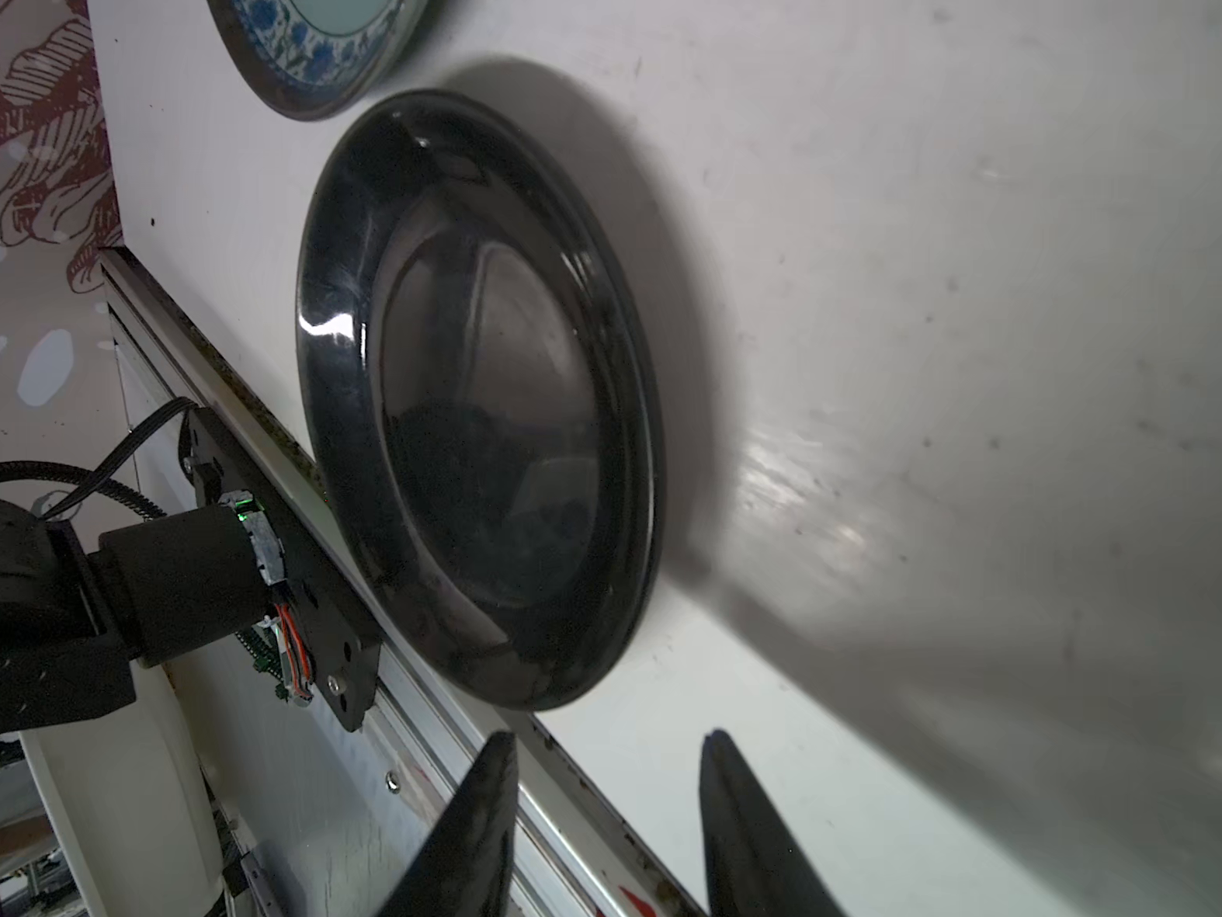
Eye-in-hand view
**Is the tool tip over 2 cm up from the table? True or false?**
true

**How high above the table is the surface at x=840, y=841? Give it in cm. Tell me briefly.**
Relative to the table, the height of the surface at x=840, y=841 is 0.0 cm.

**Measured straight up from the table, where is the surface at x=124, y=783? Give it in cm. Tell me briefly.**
Relative to the table, the height of the surface at x=124, y=783 is 7.1 cm.

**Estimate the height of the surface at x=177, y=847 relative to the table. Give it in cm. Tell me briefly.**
Measured up from the table, the surface at x=177, y=847 is at 5.4 cm.

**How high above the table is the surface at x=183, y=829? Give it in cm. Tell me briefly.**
Measured up from the table, the surface at x=183, y=829 is at 4.6 cm.

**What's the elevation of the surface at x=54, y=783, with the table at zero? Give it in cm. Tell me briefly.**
Measured up from the table, the surface at x=54, y=783 is at 10.4 cm.

